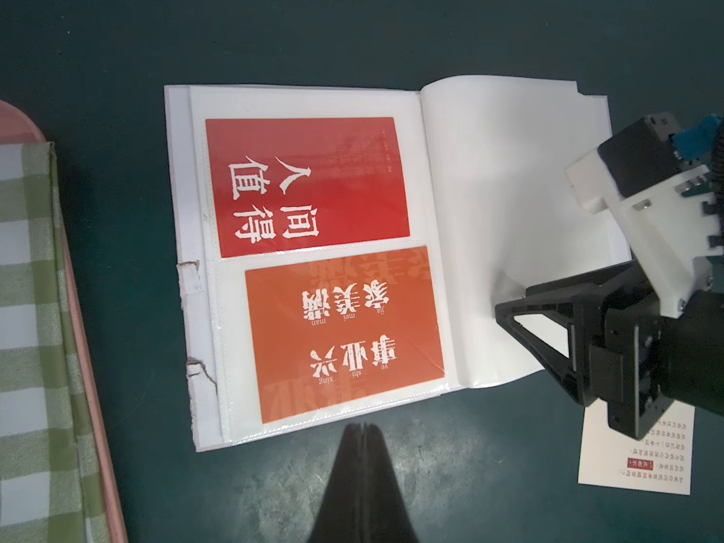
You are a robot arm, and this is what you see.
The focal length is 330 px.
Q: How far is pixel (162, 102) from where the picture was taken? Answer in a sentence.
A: The depth is 22.6cm.
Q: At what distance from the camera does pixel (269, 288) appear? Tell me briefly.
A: Around 23.2cm.
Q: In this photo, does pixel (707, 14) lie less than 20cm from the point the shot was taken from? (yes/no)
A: no
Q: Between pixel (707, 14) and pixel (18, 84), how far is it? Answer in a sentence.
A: The distance is about 68.2cm.
